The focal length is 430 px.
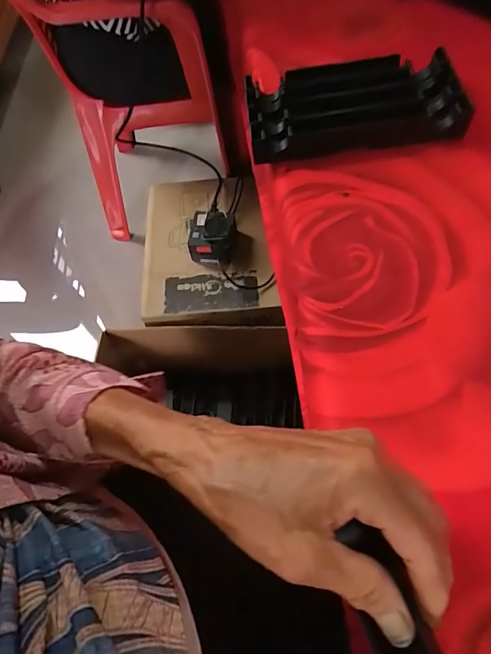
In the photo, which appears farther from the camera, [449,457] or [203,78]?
[203,78]

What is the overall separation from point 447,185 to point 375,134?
0.087m

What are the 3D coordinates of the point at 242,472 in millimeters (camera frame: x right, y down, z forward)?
(-1, 66, 196)

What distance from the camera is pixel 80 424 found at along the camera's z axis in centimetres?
26.5

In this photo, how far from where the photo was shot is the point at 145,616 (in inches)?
9.25

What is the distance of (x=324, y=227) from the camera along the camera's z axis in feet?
1.249

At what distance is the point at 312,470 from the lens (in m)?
0.189

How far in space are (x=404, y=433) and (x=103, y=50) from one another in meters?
0.857

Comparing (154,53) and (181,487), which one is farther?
(154,53)

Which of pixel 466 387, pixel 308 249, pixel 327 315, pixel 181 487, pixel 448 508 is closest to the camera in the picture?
pixel 181 487

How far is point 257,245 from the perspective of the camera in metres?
0.814

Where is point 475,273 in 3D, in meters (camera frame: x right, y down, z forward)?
(0.181, -0.043, 0.342)

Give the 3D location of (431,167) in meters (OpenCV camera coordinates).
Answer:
(0.173, -0.149, 0.404)

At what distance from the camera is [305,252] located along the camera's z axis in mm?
370

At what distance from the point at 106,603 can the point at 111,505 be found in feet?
0.279

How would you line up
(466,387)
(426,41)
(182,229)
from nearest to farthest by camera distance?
1. (466,387)
2. (426,41)
3. (182,229)

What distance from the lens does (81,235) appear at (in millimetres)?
1410

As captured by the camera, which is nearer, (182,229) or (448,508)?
(448,508)

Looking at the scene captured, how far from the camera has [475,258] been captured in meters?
0.350

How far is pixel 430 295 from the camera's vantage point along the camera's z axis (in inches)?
13.14

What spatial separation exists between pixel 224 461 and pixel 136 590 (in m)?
0.106

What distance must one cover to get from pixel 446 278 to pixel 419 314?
0.042 metres

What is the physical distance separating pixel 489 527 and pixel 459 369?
10.0 cm
